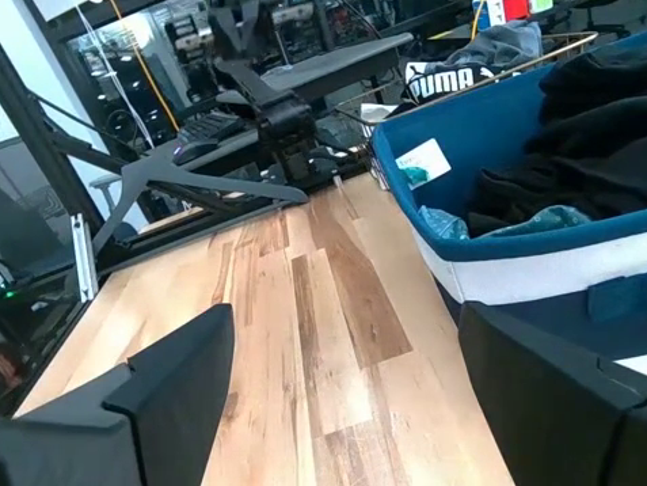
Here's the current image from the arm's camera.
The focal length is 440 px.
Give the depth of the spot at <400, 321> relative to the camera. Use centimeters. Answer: 37.3 cm
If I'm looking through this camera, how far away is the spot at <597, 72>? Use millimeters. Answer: 314 mm
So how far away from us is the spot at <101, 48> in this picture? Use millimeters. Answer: 3166 mm
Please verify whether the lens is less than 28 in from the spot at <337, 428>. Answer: Yes
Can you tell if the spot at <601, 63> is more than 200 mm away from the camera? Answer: Yes
